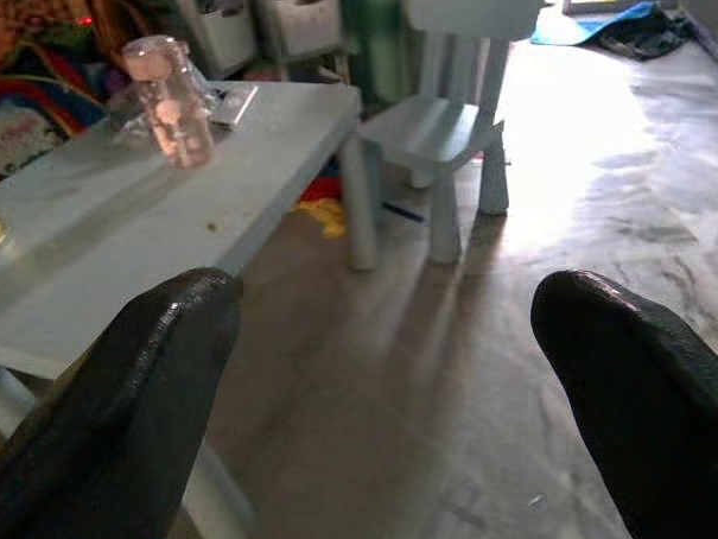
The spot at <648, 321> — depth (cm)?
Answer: Maybe 7.1 centimeters.
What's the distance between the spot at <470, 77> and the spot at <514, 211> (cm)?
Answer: That's roughly 34.4 centimeters.
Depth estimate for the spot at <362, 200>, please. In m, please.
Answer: Looks like 1.005 meters.
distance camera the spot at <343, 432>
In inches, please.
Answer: That's 33.3 inches.
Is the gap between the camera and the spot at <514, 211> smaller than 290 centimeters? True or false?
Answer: true
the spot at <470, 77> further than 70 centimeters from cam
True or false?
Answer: true
